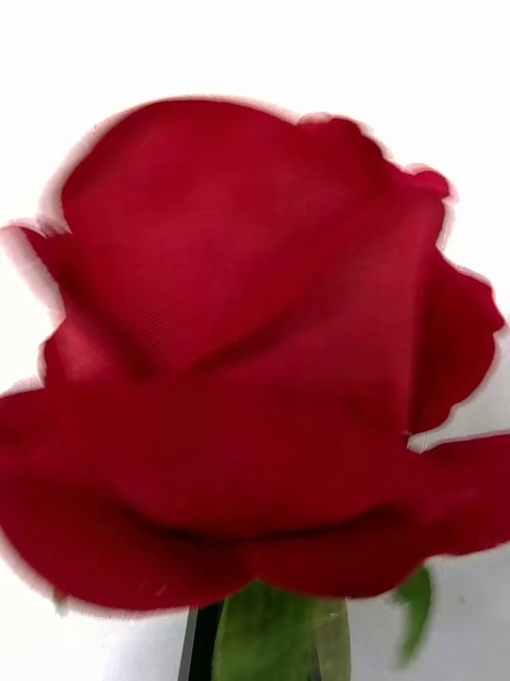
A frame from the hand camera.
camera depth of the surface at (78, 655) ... 4.5 inches
